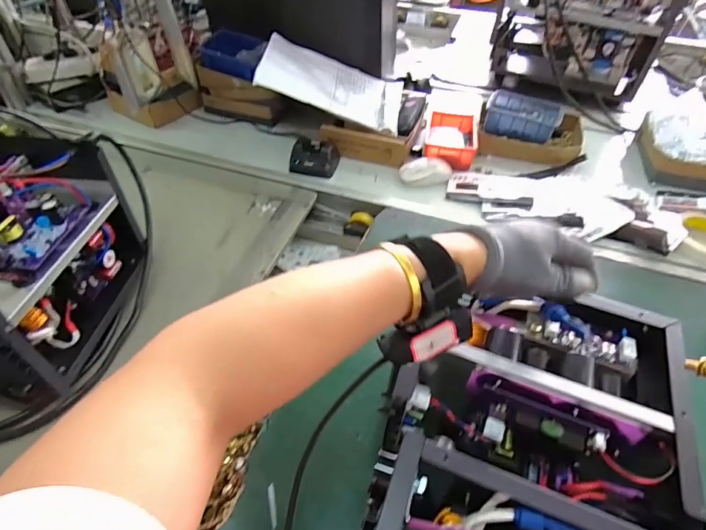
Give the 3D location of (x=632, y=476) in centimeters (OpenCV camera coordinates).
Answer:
(20.6, 15.6, 31.5)

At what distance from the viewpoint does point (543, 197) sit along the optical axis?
2.430 ft

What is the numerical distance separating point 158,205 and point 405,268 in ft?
1.788

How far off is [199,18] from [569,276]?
44.76 inches

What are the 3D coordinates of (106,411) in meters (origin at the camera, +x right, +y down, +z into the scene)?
(-0.109, 0.065, 0.189)

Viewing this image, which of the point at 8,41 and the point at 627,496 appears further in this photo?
the point at 8,41

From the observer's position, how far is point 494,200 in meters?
0.747

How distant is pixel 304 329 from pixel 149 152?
0.773 meters

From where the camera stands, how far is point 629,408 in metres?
0.345

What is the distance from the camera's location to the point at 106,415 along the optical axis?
0.188 m

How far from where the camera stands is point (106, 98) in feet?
3.042

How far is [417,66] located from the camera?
130.5 cm

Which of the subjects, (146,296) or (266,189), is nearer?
(146,296)

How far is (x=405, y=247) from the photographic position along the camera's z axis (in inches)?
11.25

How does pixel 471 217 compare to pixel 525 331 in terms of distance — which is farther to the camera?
pixel 471 217

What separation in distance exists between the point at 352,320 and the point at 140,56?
2.491 feet

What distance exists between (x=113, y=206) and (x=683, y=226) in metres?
0.846

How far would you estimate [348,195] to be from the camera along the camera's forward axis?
76.5 cm

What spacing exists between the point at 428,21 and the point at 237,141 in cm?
102.5

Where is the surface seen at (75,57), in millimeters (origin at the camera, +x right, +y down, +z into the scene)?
(-603, -451, 929)

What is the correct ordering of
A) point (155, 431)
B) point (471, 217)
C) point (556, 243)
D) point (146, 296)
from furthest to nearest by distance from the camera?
point (471, 217) → point (146, 296) → point (556, 243) → point (155, 431)

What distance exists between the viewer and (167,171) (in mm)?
793

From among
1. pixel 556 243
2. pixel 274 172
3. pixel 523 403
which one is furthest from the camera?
pixel 274 172
